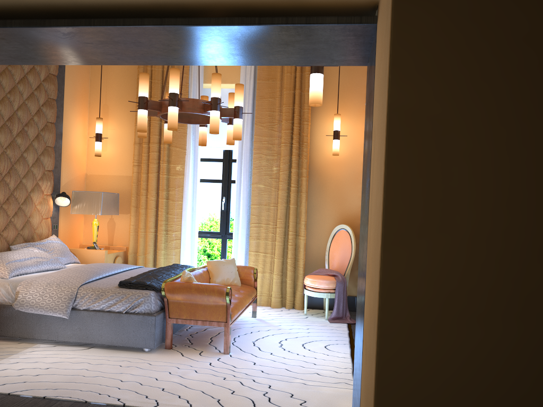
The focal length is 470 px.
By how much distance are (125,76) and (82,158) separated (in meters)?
1.31

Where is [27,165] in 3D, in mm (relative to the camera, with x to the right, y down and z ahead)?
(-2752, -545, 5299)

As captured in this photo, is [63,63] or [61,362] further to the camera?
[61,362]

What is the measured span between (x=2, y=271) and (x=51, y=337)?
858mm

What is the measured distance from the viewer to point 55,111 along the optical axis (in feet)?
19.0

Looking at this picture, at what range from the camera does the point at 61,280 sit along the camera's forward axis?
170 inches

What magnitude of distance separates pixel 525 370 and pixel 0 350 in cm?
401

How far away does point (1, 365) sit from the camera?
3595 millimetres

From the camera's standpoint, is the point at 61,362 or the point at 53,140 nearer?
the point at 61,362

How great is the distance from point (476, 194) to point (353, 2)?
1071 millimetres

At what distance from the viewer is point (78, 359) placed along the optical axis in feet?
12.5

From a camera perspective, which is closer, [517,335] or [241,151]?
[517,335]

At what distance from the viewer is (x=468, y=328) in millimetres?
1461

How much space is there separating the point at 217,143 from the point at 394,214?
544cm

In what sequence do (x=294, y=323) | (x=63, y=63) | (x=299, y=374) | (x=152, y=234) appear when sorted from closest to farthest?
(x=63, y=63)
(x=299, y=374)
(x=294, y=323)
(x=152, y=234)

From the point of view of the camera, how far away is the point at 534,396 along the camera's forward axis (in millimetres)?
1436

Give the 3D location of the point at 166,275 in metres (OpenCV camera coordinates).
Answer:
(-1.04, 0.62, 4.65)

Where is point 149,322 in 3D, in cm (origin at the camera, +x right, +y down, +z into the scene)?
(-105, 94, 403)

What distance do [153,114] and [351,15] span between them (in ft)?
9.45

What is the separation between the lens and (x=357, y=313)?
2.54 metres

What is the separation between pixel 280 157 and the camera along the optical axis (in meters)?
6.23

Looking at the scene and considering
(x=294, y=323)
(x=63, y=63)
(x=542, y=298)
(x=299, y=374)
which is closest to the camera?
(x=542, y=298)

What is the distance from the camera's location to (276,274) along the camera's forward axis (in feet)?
20.2
